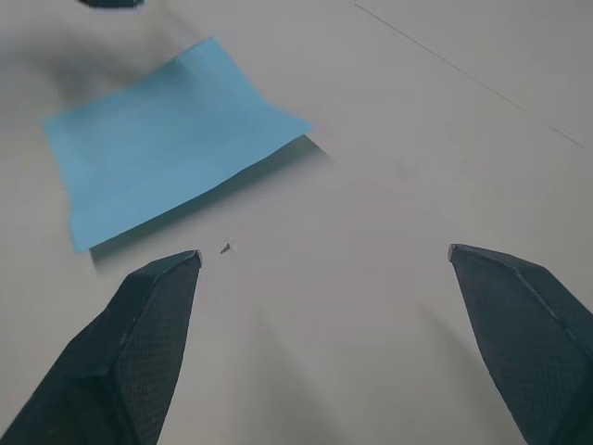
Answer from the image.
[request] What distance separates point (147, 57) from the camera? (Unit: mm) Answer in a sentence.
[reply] In this image, the depth of point (147, 57) is roughly 290 mm.
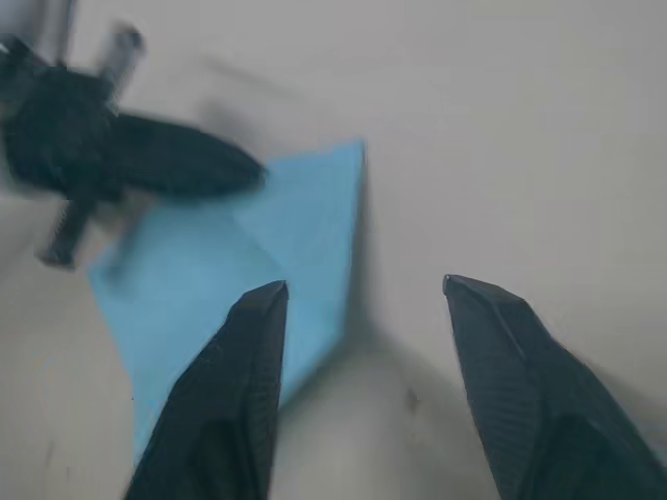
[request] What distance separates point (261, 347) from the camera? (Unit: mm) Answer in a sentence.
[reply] In this image, the depth of point (261, 347) is roughly 71 mm.
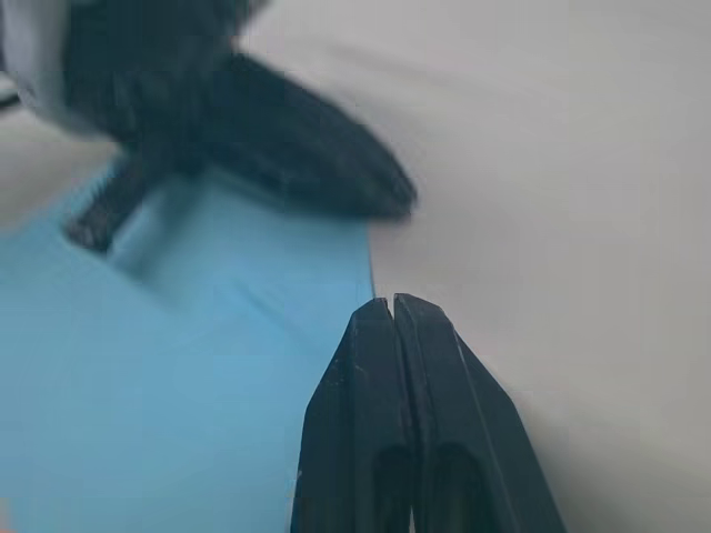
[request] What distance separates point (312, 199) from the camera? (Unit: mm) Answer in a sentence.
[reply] In this image, the depth of point (312, 199) is roughly 133 mm.
